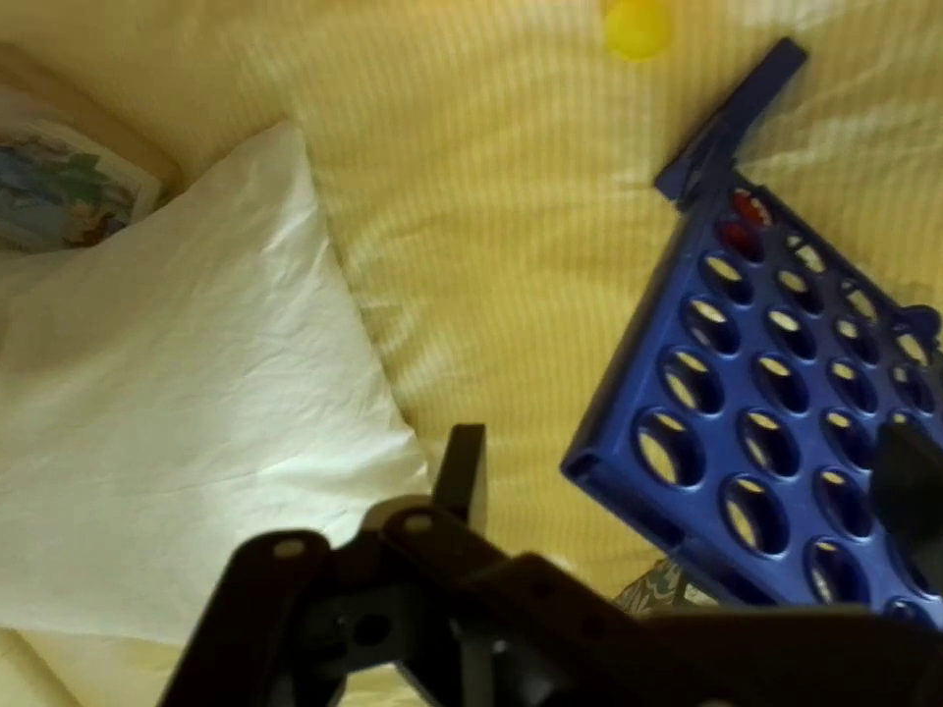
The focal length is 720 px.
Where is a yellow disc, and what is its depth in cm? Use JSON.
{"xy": [639, 27], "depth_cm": 34.5}
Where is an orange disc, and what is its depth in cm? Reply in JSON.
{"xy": [740, 240], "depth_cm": 31.0}
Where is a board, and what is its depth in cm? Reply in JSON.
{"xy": [731, 393], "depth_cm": 24.7}
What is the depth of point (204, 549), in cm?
44.2
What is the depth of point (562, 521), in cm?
55.9
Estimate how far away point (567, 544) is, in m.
0.572
